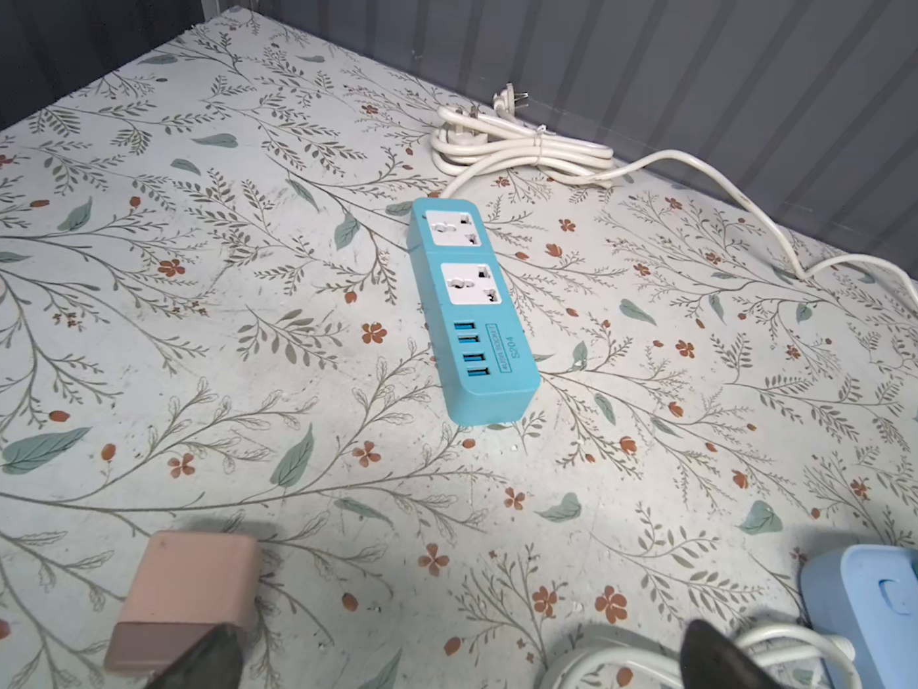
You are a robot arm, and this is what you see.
Seen from the camera, would moving leftward make the gripper's sideways miss of the floral-printed table covering located at (127, 335) worse?
no

Which direction, as seen by the camera, would carry the floral-printed table covering located at (127, 335) toward the teal power strip located at (491, 379) rather than away from it: right or left?
right

